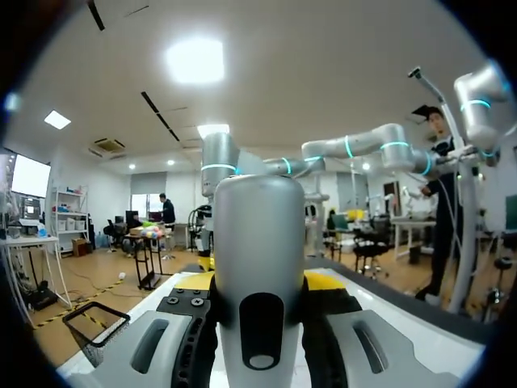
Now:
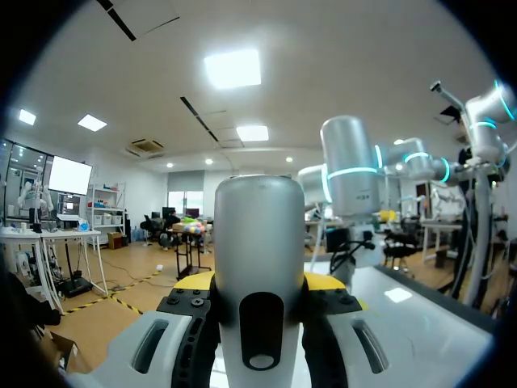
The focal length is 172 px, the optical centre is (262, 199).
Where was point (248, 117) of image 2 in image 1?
[209, 114]
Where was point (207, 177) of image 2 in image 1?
[169, 179]
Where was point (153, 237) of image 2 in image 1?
[117, 243]
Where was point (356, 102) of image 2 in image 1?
[323, 99]
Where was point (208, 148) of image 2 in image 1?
[169, 148]
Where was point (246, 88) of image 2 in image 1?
[208, 83]
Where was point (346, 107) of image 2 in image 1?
[313, 105]
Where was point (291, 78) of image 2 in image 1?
[255, 72]
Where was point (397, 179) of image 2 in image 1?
[364, 177]
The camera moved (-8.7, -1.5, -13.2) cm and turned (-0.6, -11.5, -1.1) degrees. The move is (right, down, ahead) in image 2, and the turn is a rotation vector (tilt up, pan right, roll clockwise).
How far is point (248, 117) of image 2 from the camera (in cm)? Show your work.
Same point in image 1: (209, 114)
Lens distortion: too large to triangulate
Depth by eye ~ 274.5 cm
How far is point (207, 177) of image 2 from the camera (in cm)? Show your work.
Same point in image 1: (169, 179)
Lens distortion: too large to triangulate
Depth by eye ~ 527.3 cm
